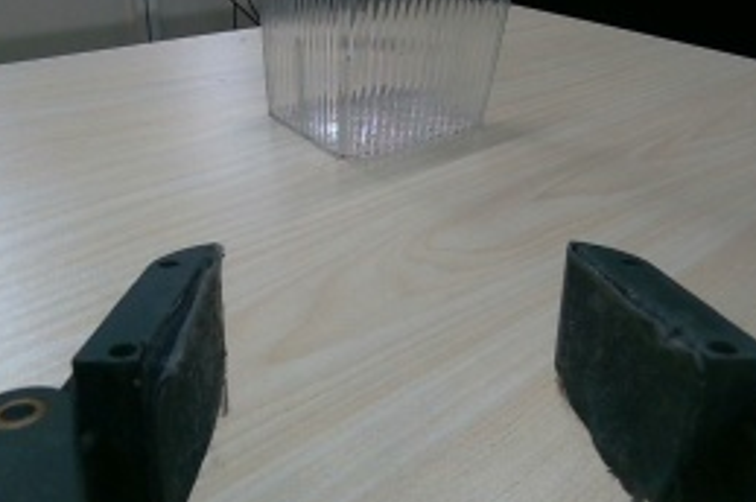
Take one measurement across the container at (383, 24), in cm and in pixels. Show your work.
Actual size ≈ 12.5 cm
Edges: (261, 24), (503, 24)
Size in pixels = 503 − 261 = 242 px
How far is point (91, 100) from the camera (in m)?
0.37
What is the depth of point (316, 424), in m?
0.17
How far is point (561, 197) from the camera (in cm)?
29.2
